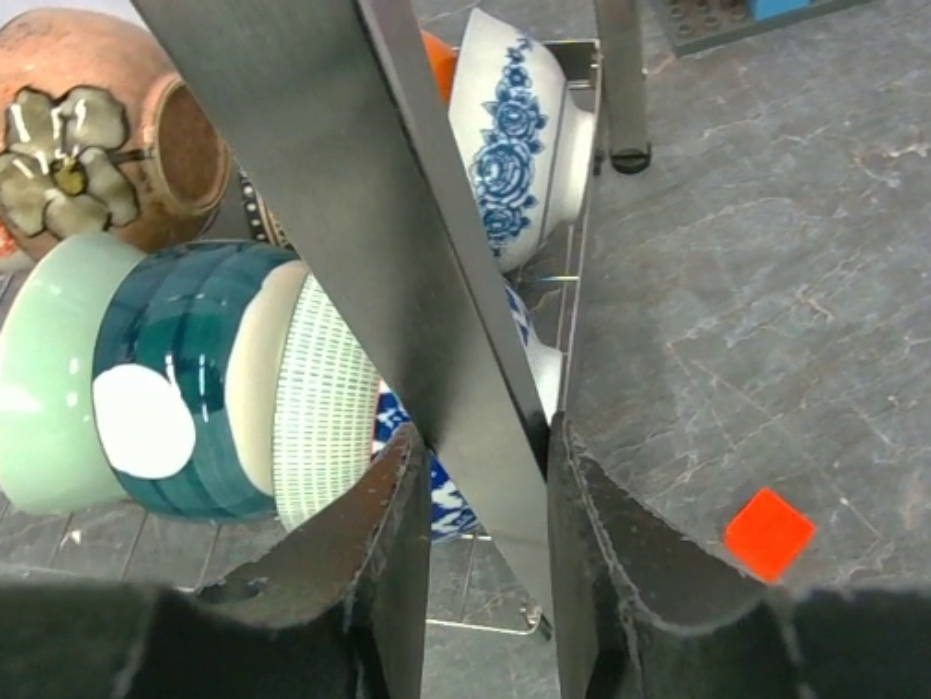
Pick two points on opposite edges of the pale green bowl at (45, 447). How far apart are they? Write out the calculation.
Real size: about 10.3 cm
Edge pixels: (49, 513), (71, 239)
Size in the image = sqrt((71 - 49)^2 + (513 - 239)^2) = 275 px
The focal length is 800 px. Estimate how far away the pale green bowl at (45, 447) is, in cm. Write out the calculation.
Distance from the camera = focal length * real size / size in the image = 800 * 10.3 / 275 = 30.0 cm
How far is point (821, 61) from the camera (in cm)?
45.4
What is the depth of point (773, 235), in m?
0.41
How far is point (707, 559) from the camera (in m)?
0.08
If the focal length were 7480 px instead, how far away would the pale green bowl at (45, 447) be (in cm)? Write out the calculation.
Distance from the camera = focal length * real size / size in the image = 7480 * 10.3 / 275 = 280.2 cm
